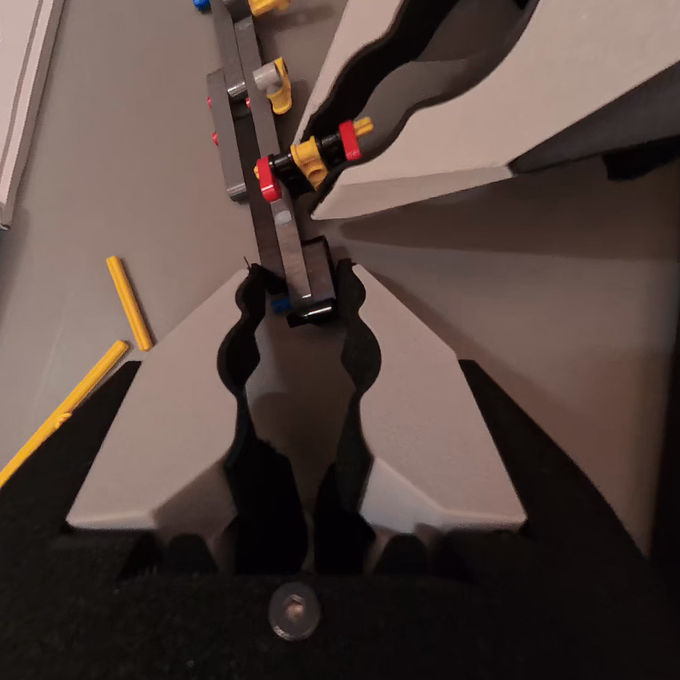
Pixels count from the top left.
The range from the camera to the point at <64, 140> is 160 millimetres.
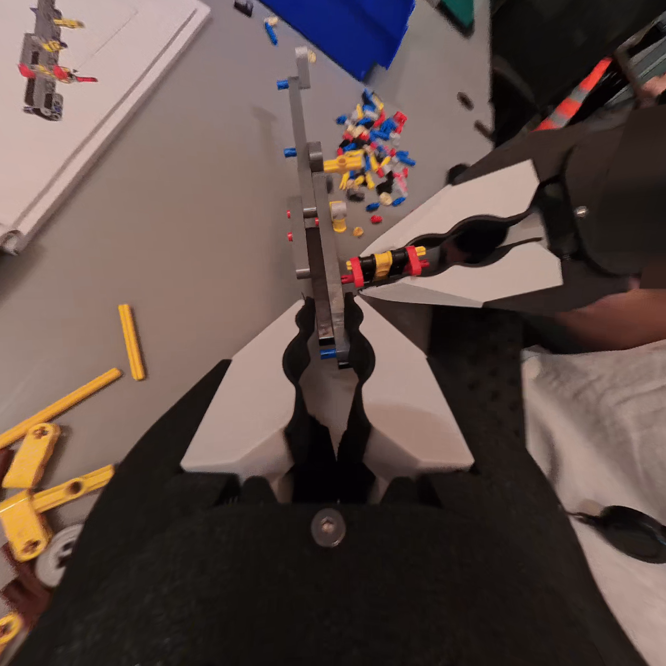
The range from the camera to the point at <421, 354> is 99 millimetres.
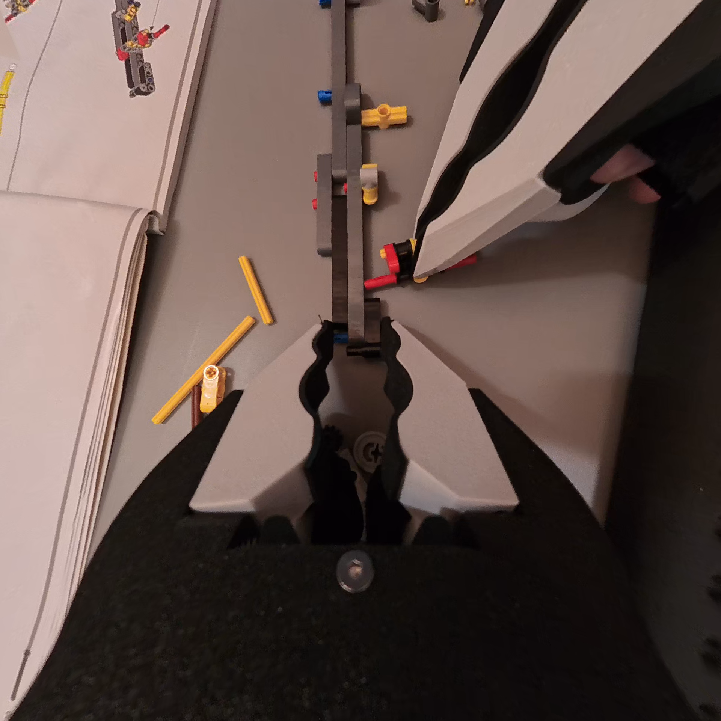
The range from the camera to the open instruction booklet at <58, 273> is 156 millimetres.
